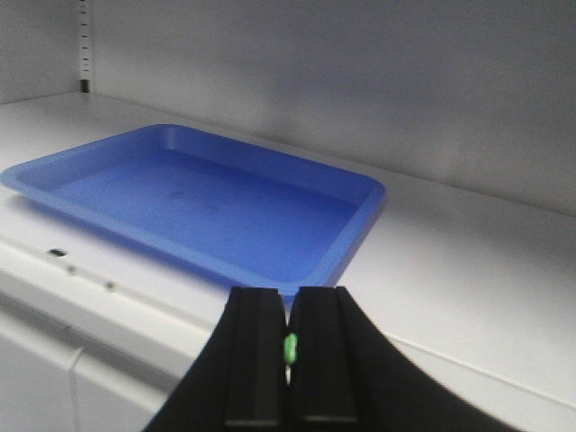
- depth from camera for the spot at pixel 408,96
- The camera is 61.1 centimeters from the spot at pixel 408,96.
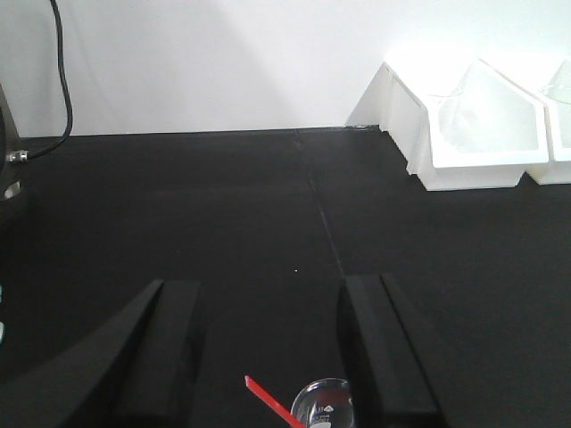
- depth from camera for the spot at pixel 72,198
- The camera is 58.3 centimeters from the spot at pixel 72,198.
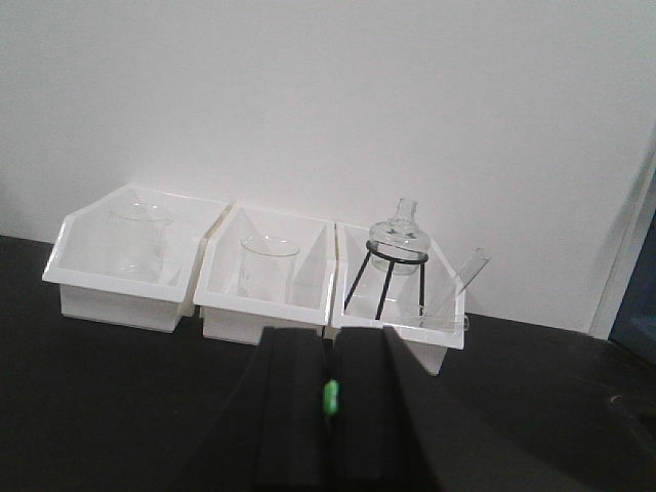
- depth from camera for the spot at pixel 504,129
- The camera is 73.5 centimeters from the spot at pixel 504,129.
